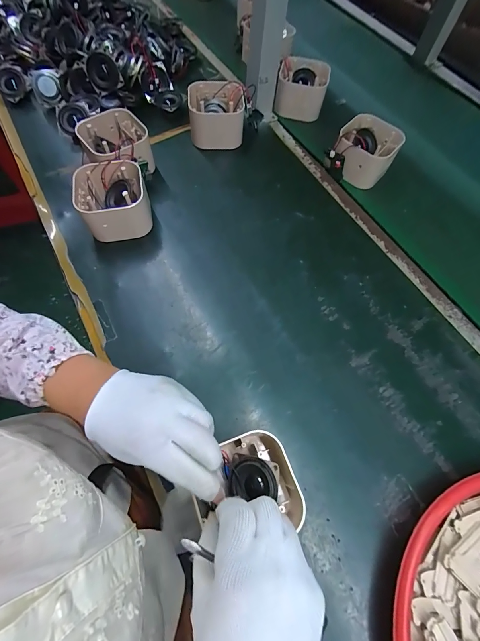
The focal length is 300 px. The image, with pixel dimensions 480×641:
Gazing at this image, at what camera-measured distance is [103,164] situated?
41.2 centimetres

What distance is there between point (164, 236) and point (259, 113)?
0.975ft

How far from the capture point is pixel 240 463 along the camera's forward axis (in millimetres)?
287

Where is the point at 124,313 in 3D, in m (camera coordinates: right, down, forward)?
(-0.147, -0.009, 0.381)

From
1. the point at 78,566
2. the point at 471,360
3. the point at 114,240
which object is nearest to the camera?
the point at 78,566

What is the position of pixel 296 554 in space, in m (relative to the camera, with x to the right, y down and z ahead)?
(0.039, 0.160, 0.205)

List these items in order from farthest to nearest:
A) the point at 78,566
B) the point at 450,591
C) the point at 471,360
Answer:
1. the point at 471,360
2. the point at 450,591
3. the point at 78,566

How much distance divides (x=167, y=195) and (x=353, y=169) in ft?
0.979

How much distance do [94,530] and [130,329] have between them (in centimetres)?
21.3

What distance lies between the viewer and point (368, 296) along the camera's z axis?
40.8 cm

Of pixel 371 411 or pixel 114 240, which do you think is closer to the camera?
pixel 371 411

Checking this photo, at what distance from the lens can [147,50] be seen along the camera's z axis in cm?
54.3

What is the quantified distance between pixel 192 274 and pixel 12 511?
301mm

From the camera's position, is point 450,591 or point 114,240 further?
point 114,240

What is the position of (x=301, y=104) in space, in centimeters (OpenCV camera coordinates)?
(10.9, -38.7, 53.7)

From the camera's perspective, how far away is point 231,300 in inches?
15.62

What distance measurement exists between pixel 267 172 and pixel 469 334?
1.249 ft

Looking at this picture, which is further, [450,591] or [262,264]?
[262,264]

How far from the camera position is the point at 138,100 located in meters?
0.534

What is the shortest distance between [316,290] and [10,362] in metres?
0.353

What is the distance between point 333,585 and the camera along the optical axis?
10.99 inches

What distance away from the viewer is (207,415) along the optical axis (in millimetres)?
268

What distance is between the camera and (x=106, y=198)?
420 millimetres
